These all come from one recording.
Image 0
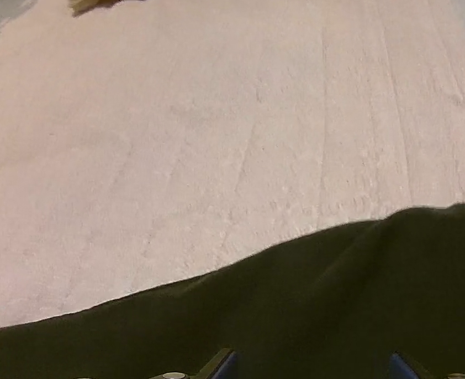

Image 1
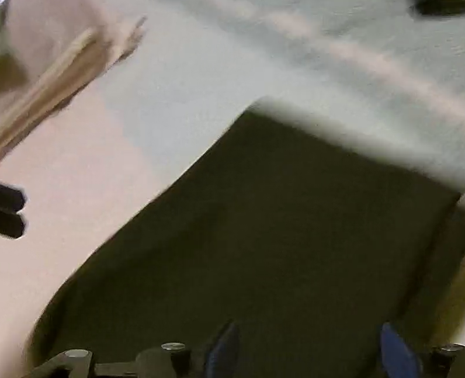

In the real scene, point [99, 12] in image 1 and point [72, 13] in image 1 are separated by 5 centimeters, point to point.
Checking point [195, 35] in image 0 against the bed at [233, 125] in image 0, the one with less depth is the bed at [233, 125] in image 0.
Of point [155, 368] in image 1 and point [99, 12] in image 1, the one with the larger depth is point [99, 12] in image 1.
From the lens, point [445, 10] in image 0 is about 44 centimeters away.
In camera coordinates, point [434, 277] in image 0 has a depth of 21 centimeters.
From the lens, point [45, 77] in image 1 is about 74 centimeters away.
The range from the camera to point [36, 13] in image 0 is 80 centimeters.
